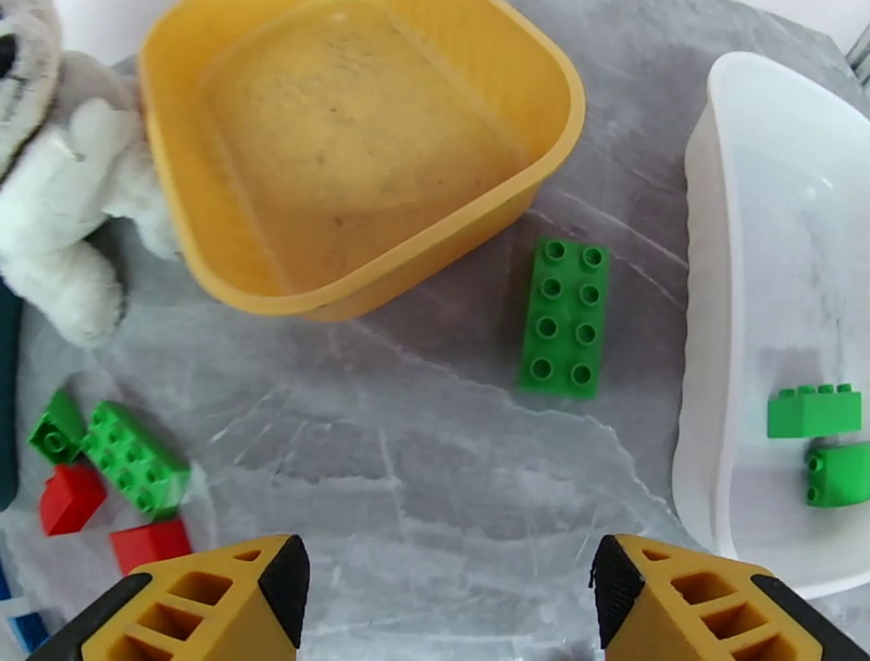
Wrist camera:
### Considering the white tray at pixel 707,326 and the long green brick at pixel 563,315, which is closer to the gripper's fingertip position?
The long green brick

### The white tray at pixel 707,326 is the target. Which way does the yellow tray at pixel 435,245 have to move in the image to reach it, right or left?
Right

